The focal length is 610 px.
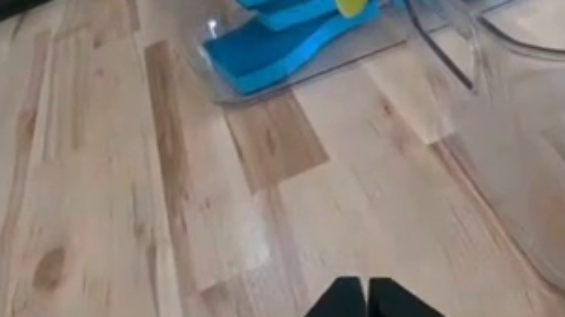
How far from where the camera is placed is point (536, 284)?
214 millimetres

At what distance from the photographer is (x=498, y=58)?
12.89 inches

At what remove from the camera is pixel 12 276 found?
0.317 meters

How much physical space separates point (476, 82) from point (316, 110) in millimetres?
88

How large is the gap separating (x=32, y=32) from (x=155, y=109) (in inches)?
10.55

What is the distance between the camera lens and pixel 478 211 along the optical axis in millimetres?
249

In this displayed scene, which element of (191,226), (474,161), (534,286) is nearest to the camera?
(534,286)

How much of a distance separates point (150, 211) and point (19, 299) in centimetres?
7.6

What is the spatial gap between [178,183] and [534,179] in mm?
183

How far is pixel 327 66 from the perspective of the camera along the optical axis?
1.229ft

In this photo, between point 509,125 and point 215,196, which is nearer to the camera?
point 509,125

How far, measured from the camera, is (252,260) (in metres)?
0.270

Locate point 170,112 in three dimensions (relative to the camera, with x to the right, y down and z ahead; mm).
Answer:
(-71, -29, 397)

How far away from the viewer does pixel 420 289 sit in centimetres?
22.8

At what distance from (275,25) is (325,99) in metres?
0.065

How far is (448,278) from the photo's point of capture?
0.751 ft

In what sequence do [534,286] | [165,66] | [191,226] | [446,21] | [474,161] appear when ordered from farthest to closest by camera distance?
[165,66], [446,21], [191,226], [474,161], [534,286]

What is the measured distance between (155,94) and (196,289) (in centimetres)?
19.1

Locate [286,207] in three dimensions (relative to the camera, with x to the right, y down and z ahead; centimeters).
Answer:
(0.2, 2.4, 29.1)

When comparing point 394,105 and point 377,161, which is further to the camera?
point 394,105

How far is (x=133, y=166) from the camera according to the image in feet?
1.186

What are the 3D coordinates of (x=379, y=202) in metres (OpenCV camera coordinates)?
(0.044, 0.020, 0.273)

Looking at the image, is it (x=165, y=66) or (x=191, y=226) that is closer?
(x=191, y=226)
